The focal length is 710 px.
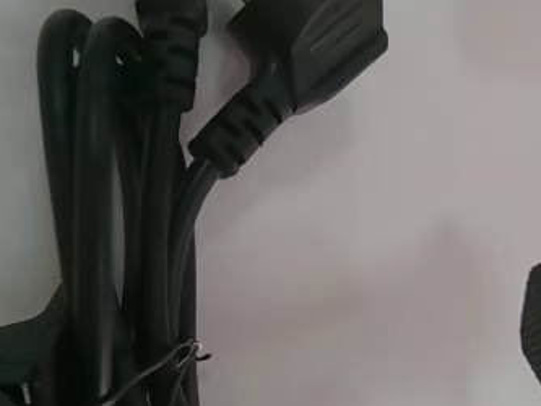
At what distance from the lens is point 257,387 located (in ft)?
0.514

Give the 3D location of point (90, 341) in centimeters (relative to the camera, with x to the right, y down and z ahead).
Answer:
(-3.1, 2.4, 12.2)

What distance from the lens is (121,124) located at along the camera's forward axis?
0.473 feet

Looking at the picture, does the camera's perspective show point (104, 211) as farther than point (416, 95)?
No

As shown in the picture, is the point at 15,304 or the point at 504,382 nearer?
the point at 15,304

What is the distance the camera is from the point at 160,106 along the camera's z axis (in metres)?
0.141

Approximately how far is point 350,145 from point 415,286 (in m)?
0.039

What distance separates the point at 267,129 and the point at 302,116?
0.074ft

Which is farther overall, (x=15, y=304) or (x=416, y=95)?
(x=416, y=95)

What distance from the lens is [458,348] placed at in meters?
0.178

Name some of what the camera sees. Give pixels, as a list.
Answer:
- thick black bundled power cable [135, 181]

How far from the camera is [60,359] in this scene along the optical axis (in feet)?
0.391

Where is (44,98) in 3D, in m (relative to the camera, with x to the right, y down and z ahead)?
(-0.043, -0.020, 0.138)

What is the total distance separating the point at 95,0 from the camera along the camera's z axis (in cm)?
15.6

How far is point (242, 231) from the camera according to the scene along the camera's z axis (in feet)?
0.528

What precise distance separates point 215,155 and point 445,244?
0.068 m

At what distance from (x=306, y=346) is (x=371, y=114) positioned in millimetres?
60

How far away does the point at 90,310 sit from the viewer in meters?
0.123
